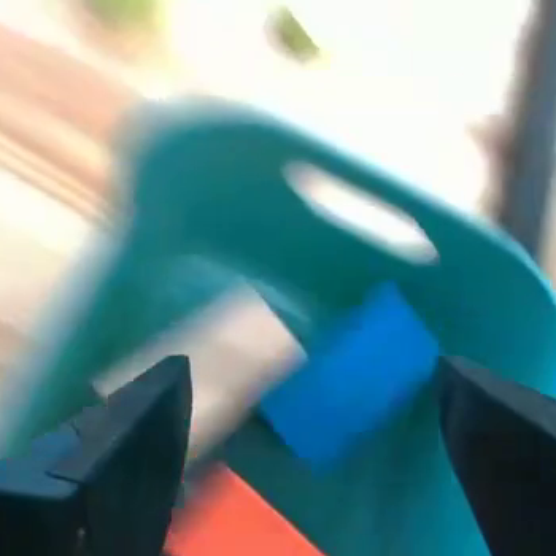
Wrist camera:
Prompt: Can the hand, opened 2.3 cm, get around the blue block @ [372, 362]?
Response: no

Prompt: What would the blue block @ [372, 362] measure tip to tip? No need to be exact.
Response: 7 cm

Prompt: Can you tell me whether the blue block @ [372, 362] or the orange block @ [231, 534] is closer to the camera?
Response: the orange block

